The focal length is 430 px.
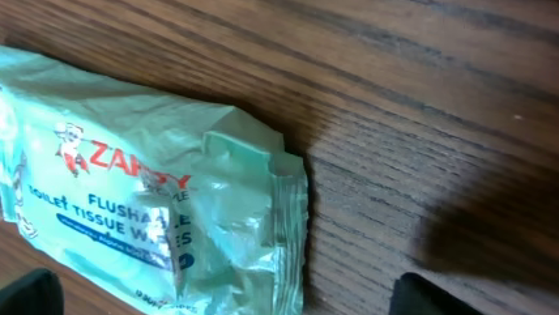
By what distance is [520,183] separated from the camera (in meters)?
0.09

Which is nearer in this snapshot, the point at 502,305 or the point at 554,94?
the point at 554,94

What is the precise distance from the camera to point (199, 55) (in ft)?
0.36

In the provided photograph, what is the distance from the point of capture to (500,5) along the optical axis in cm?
7.6

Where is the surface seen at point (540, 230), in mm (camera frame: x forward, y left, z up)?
(91, -51, -14)

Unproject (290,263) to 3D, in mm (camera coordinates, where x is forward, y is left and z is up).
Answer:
(113, -3, -27)

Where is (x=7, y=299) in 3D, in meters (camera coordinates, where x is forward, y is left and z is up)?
(0.071, 0.048, -0.025)

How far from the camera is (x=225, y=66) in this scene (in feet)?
0.35

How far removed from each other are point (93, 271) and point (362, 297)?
0.08m

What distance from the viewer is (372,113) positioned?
9.5 centimetres

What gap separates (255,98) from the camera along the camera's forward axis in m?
0.11

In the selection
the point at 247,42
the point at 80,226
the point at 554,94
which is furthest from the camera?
the point at 80,226

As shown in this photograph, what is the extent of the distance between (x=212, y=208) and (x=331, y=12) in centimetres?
5.3

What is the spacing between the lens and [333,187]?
4.24 inches

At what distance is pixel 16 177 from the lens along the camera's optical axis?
5.13 inches

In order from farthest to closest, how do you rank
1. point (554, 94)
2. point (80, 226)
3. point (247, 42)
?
1. point (80, 226)
2. point (247, 42)
3. point (554, 94)

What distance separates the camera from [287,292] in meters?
0.12

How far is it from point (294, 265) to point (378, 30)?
0.206 ft

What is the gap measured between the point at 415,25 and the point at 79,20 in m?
0.10

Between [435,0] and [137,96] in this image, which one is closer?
[435,0]

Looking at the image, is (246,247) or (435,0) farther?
(246,247)

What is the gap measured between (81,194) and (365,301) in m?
0.08
